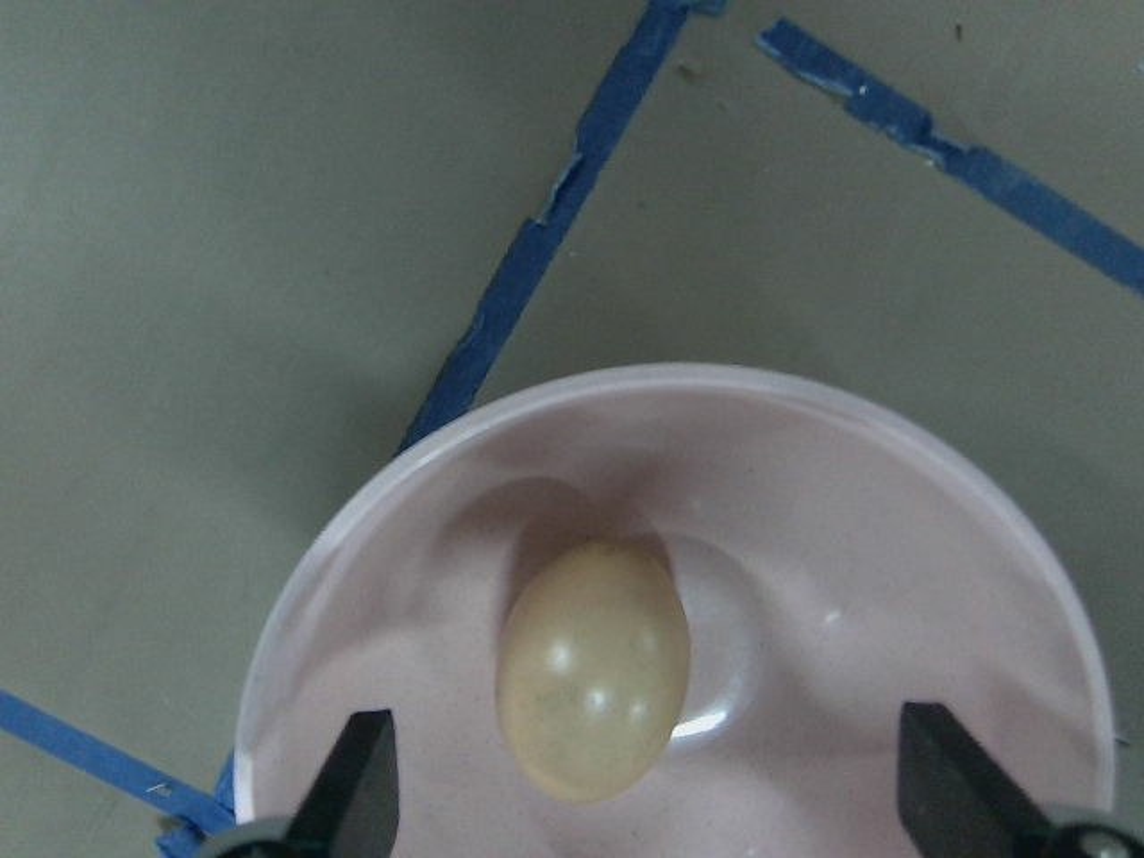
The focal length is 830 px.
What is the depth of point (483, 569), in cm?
19.1
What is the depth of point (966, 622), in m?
0.163
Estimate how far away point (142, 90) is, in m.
0.188
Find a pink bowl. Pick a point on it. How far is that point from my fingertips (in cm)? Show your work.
Where the fingertips would meet: at (640, 728), depth ≈ 16.0 cm
Pink bowl: at (855, 571), depth ≈ 18.4 cm
Forward = object depth − fingertip depth = 18.4 − 16.0 = 2.4 cm
Right of the fingertips ≈ 4.9 cm
Down from the fingertips ≈ -2.6 cm
Total distance = √(forward² + right² + down²) = √(2.4² + 4.9² + (-2.6)²) = 6.0 cm
